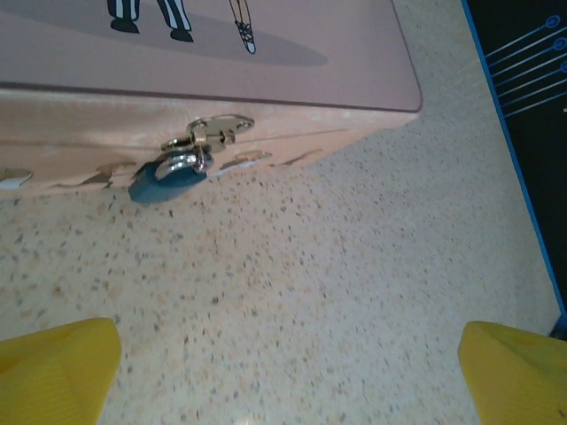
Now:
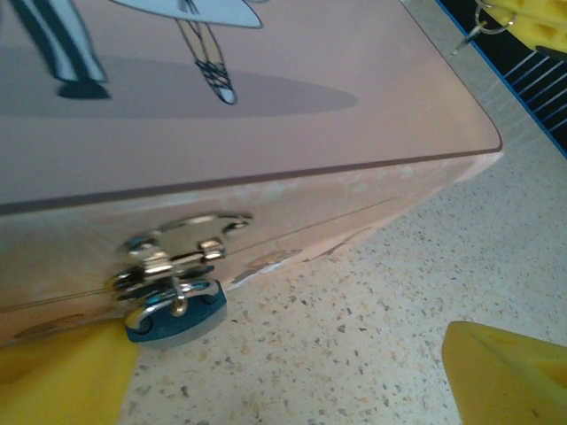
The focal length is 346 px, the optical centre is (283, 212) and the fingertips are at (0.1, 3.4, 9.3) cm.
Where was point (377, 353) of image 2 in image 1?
[304, 232]
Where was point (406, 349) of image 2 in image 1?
[325, 236]
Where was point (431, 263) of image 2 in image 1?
[362, 187]
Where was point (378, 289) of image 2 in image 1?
[316, 192]
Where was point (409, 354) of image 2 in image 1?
[326, 240]
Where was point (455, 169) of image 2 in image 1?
[382, 119]
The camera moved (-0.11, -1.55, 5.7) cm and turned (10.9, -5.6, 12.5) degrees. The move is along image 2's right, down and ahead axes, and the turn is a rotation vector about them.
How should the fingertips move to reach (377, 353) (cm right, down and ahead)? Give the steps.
In image 1: (304, 232)
Lens distortion: small
Without the rotation = (304, 232) rotated by (-10.9, 5.6, -12.5) degrees = (351, 291)
Shift in y = 291 - 353 = -62 px
Pixels from centre = 291 - 212 = 79 px
Depth = (focal length * move down - pixels from centre * move ahead) / shift = (346 * (-1.55) - 79 * 5.7) / (-62) = (-536.3 - 450.3) / (-62) = -986.6 / (-62) = 15.9 cm
Right of the camera = (x - centre x) * depth / focal length = (377 - 283) * 15.9 / 346 = 4.3 cm
Down from the camera = (y - centre y) * depth / focal length = (353 - 212) * 15.9 / 346 = 6.5 cm
Offset = (right, down, depth) - fingertips = (4.3, 6.5, 15.9) - (0.1, 3.4, 9.3) = (4.2, 3.1, 6.6) cm
Is that point where the fingertips would close? no
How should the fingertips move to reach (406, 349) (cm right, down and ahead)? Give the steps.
In image 1: (325, 236)
Lens distortion: small
Without the rotation = (325, 236) rotated by (-10.9, 5.6, -12.5) degrees = (373, 290)
Shift in y = 290 - 349 = -59 px
Pixels from centre = 290 - 212 = 78 px
Depth = (focal length * move down - pixels from centre * move ahead) / shift = (346 * (-1.55) - 78 * 5.7) / (-59) = (-536.3 - 444.6) / (-59) = -980.9 / (-59) = 16.6 cm
Right of the camera = (x - centre x) * depth / focal length = (406 - 283) * 16.6 / 346 = 5.9 cm
Down from the camera = (y - centre y) * depth / focal length = (349 - 212) * 16.6 / 346 = 6.6 cm
Offset = (right, down, depth) - fingertips = (5.9, 6.6, 16.6) - (0.1, 3.4, 9.3) = (5.8, 3.2, 7.3) cm
Is that point where the fingertips would close? no
